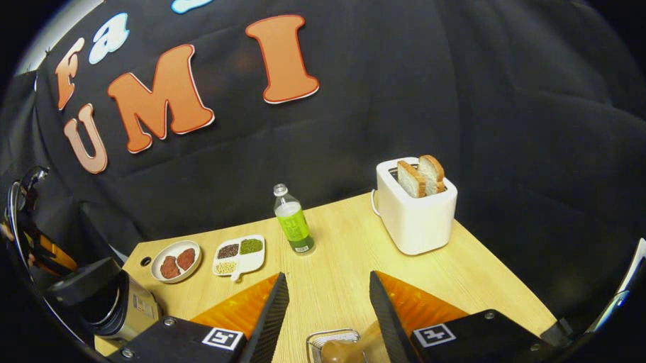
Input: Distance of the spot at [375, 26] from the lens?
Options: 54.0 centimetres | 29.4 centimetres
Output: 54.0 centimetres
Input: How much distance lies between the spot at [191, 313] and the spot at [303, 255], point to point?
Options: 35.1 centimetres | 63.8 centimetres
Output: 35.1 centimetres
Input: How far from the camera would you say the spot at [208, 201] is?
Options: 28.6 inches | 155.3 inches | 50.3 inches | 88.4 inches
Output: 28.6 inches
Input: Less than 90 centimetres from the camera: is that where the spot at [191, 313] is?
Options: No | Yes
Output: Yes
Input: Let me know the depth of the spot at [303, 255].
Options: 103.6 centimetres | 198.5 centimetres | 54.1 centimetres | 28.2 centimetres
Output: 54.1 centimetres
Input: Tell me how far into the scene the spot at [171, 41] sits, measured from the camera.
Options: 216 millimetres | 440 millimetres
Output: 440 millimetres
